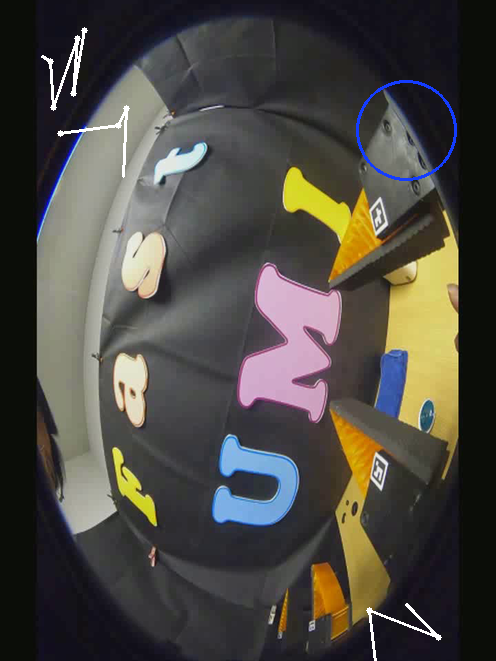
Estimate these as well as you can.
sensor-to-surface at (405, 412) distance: 408 mm
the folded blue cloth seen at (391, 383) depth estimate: 510 mm
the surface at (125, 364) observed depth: 563 mm
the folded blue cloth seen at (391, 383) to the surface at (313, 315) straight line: 408 mm
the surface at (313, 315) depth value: 505 mm
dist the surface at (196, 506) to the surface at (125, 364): 553 mm
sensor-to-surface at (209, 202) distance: 532 mm
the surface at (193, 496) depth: 502 mm
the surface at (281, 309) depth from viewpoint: 509 mm
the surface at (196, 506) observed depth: 481 mm
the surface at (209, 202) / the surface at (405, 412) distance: 937 mm
